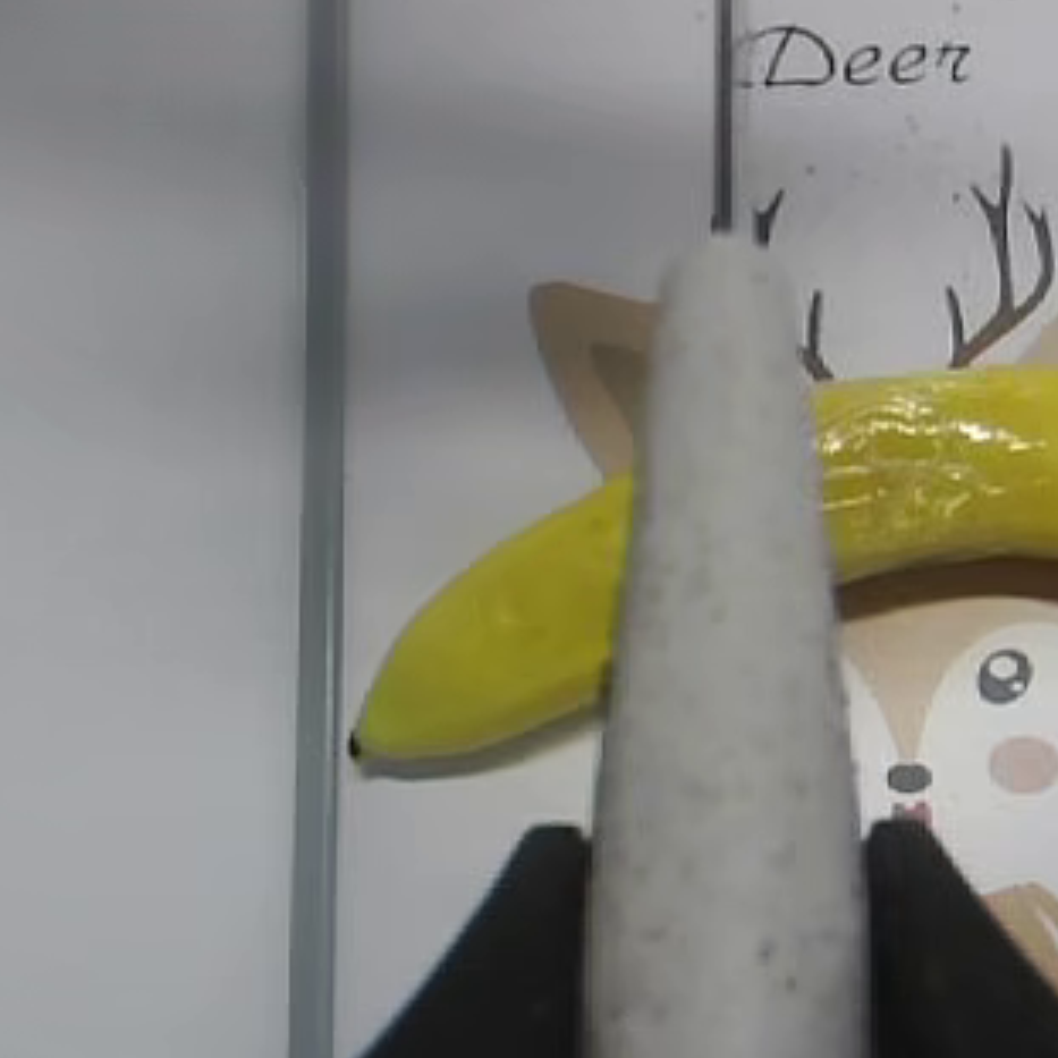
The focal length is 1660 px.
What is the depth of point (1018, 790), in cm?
31.2
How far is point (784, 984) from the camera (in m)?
0.095
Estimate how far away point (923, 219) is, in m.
0.338
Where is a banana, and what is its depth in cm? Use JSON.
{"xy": [1015, 511], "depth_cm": 29.3}
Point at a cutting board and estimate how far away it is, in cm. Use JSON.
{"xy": [508, 168], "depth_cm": 34.2}
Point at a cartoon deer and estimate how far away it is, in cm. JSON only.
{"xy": [1015, 682], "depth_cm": 31.6}
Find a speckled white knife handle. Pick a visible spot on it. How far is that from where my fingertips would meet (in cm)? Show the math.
Where the fingertips would meet: at (732, 964), depth ≈ 12.1 cm
Speckled white knife handle: at (726, 716), depth ≈ 10.4 cm
Forward = object depth - fingertip depth = 10.4 - 12.1 = -1.7 cm
Right of the fingertips ≈ 0.0 cm
Down from the fingertips ≈ -1.9 cm
Straight-line distance = sqrt(forward^2 + right^2 + down^2) = sqrt((-1.7)^2 + 0.0^2 + (-1.9)^2) = 2.5 cm
